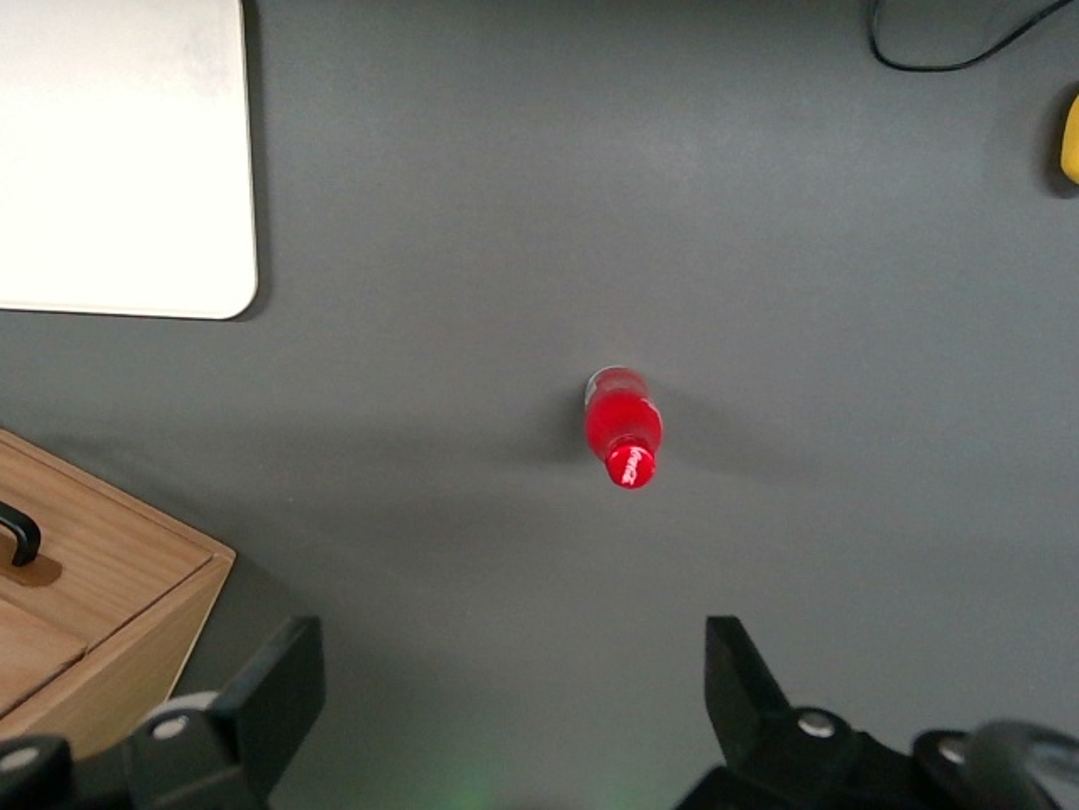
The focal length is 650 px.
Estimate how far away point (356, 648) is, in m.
0.62
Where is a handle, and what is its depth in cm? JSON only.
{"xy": [27, 535], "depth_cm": 46.1}
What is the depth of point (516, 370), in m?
0.55
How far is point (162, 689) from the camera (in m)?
0.58
